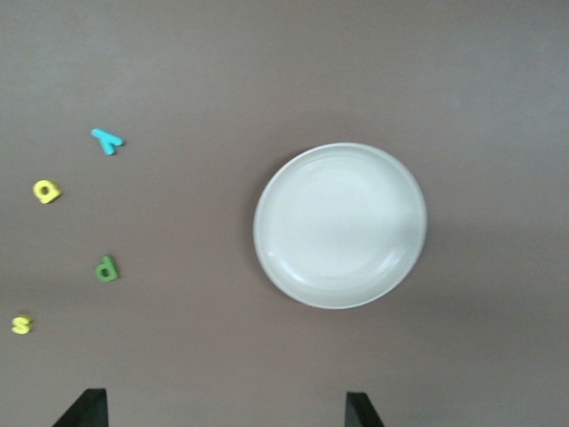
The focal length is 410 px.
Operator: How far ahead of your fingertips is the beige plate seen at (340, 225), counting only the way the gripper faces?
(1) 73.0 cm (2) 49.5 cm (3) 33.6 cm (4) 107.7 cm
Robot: (3) 33.6 cm
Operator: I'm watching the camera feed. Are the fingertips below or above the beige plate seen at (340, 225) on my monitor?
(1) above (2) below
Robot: (2) below
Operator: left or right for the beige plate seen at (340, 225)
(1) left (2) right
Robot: (2) right
